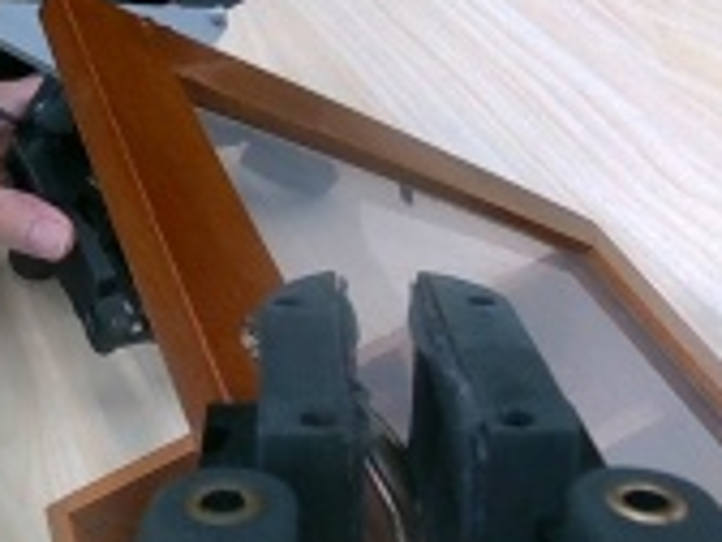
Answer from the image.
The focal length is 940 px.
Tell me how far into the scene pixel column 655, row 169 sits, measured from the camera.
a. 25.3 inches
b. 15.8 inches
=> b.
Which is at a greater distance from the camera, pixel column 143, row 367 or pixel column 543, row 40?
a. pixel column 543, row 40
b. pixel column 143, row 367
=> a.
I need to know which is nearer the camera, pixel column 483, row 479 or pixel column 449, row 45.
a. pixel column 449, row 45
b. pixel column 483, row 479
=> b.
